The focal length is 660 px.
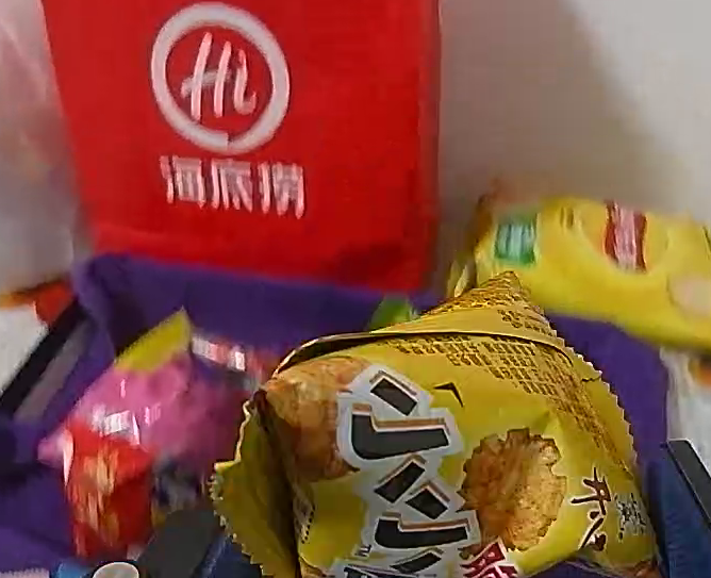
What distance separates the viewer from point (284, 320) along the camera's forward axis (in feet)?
1.28

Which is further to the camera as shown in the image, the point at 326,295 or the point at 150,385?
the point at 326,295

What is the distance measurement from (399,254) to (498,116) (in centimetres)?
14.8

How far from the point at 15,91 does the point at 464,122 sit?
321 mm

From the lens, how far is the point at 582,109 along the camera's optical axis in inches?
17.00

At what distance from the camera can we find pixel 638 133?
0.43 m

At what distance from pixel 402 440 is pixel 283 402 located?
0.02 meters

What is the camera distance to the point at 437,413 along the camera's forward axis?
86 millimetres

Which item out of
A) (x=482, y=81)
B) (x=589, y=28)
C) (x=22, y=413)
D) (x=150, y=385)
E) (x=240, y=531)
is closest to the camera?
(x=240, y=531)

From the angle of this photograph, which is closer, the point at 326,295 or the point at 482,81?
the point at 326,295

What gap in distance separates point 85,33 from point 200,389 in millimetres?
210

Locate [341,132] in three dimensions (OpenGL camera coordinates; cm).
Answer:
(-0.9, 8.1, -33.7)

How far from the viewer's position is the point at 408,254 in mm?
376

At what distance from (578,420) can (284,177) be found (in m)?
0.29

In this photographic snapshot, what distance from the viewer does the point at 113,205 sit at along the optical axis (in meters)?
0.41

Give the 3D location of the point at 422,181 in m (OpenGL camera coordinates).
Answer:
(0.036, 0.058, -0.352)

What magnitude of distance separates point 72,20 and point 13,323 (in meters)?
0.21

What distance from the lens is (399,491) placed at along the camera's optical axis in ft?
0.29

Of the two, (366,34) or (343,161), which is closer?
(366,34)

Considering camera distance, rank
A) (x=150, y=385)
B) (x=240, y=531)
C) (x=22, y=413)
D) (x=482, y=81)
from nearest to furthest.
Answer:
(x=240, y=531), (x=150, y=385), (x=22, y=413), (x=482, y=81)

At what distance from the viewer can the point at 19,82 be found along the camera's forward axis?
1.301 ft

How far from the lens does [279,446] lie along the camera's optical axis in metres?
0.09

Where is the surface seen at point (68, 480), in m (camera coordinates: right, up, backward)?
(-0.128, -0.082, -0.260)
